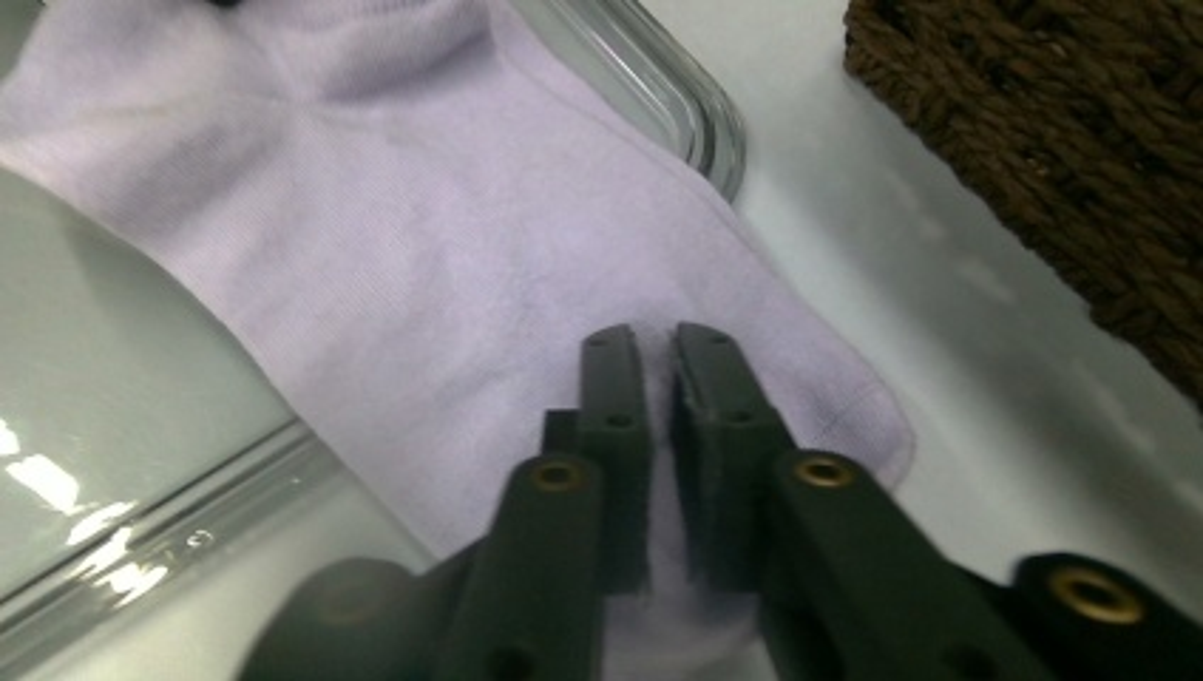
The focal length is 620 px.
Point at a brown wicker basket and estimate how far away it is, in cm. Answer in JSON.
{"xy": [1048, 140], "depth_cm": 11.1}
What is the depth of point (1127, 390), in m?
0.12
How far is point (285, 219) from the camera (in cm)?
10.7
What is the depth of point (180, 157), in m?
0.10
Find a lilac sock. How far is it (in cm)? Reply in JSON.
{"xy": [427, 256], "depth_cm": 10.5}
